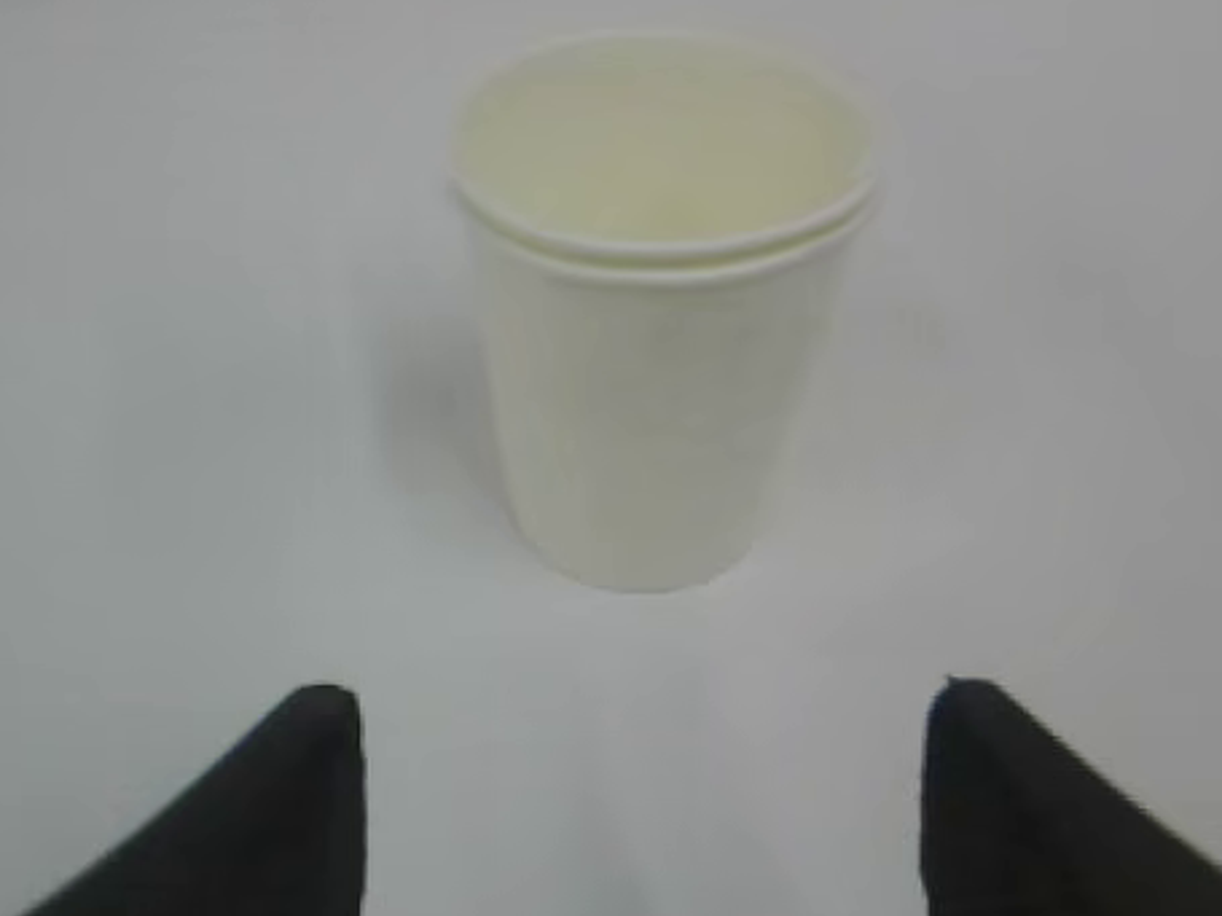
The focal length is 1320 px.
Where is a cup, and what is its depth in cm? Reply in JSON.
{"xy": [667, 189], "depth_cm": 22.9}
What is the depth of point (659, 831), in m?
0.213
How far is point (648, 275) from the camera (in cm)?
18.5
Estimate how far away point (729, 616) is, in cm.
24.6
